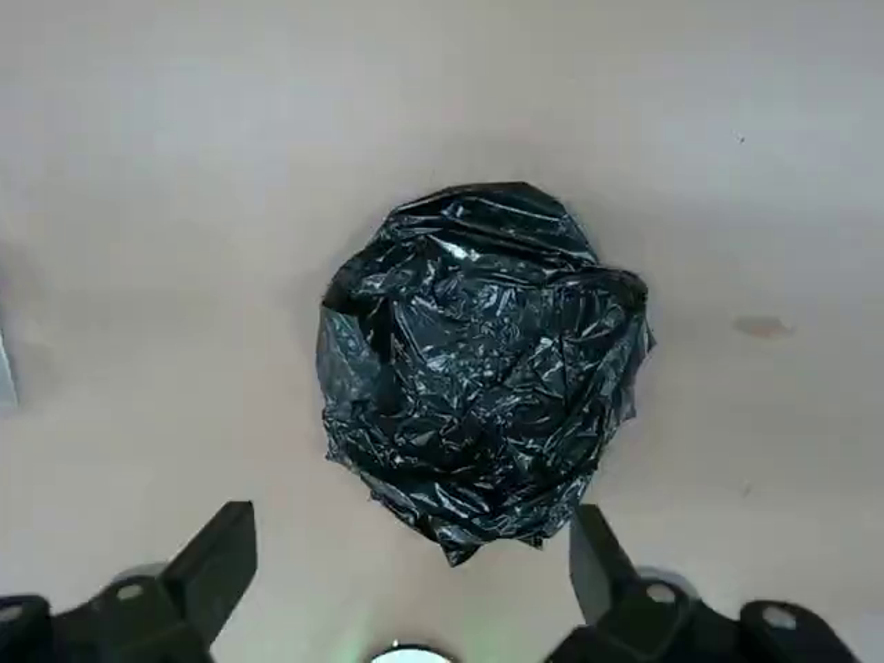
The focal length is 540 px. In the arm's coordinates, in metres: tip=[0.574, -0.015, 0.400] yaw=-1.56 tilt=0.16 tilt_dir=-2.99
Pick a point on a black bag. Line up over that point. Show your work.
Black bag: pixel (484, 366)
Going straight down, the gripper lands at: (433, 279)
Offset right in the image ~ 0.052 m
Offset up in the image ~ -0.096 m
Image right, in the arm's axes = (cos(yaw), sin(yaw)) = (cos(-1.56), sin(-1.56)) = (0.011, -1.000)
Image up, in the arm's axes = (-sin(yaw), cos(yaw)) = (1.000, 0.011)
Move = offset right * image right + offset up * image up = 0.052 * (0.011, -1.000) + (-0.096) * (1.000, 0.011) = (-0.095, -0.053) m
Goal = tip + move = (0.574, -0.015) + (-0.095, -0.053) = (0.479, -0.068) m
Distance to move = sqrt((-0.095)**2 + (-0.053)**2) = 0.109 m
Already lined up (within 0.02 m)? 0.109 >= 0.02, so no
